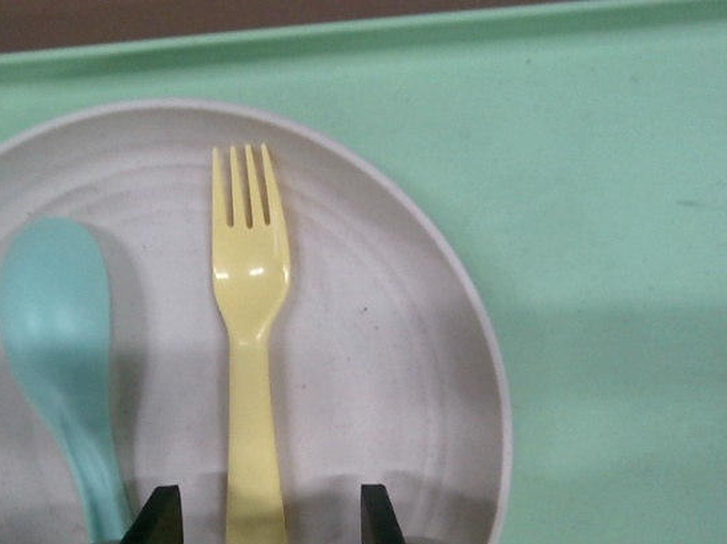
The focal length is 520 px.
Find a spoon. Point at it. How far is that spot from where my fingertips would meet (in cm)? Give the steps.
Where the fingertips would meet: pixel (270, 508), depth ≈ 16.4 cm
Spoon: pixel (61, 361), depth ≈ 15.9 cm
Ahead = object depth - fingertip depth = 15.9 - 16.4 = -0.5 cm
Right of the fingertips ≈ -6.5 cm
Down from the fingertips ≈ -4.7 cm
Total distance = √(ahead² + right² + down²) = √((-0.5)² + (-6.5)² + (-4.7)²) = 8.0 cm
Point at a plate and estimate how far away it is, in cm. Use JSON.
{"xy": [408, 385], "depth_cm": 17.3}
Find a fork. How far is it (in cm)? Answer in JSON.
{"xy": [252, 385], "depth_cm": 16.7}
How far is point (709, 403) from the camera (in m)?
0.17
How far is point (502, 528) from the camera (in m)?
0.17
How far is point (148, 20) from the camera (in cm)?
17.8
